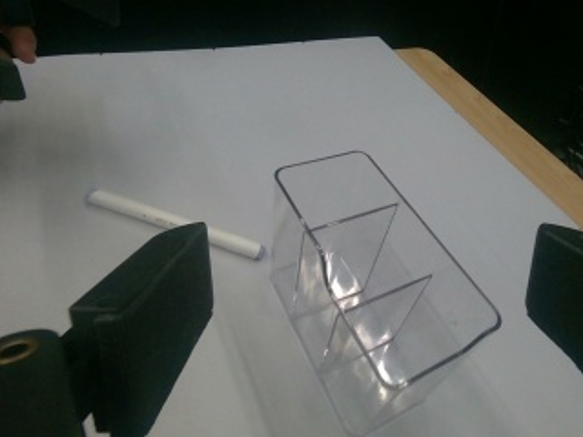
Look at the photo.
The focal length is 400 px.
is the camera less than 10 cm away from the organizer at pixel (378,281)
Nope
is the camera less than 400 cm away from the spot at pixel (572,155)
Yep
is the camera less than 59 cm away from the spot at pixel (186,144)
Yep
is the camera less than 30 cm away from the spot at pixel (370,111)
Nope
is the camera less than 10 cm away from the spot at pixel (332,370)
Nope
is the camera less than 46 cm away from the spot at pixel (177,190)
Yep
